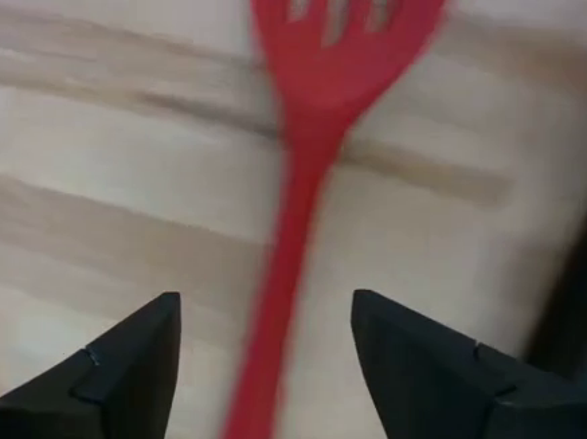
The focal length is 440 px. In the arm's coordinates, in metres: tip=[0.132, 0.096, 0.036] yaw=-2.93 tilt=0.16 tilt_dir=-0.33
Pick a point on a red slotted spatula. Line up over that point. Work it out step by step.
Red slotted spatula: pixel (310, 149)
Where the gripper would land: (282, 256)
Error right in the picture ≈ 0.008 m
Error up in the picture ≈ 0.037 m
Picture right, in the arm's axes = (cos(yaw), sin(yaw)) = (cos(-2.93), sin(-2.93)) = (-0.978, -0.210)
Picture up, in the arm's axes = (-sin(yaw), cos(yaw)) = (0.210, -0.978)
Move = error right × picture right + error up × picture up = 0.008 × (-0.978, -0.210) + 0.037 × (0.210, -0.978) = (0.000, -0.038) m
New position = tip + move = (0.132, 0.096) + (0.000, -0.038) = (0.132, 0.058) m
Distance to move = √(0.000² + (-0.038)²) = 0.038 m
Lined up before moving (within 0.02 m)? 0.038 ≥ 0.02, so no
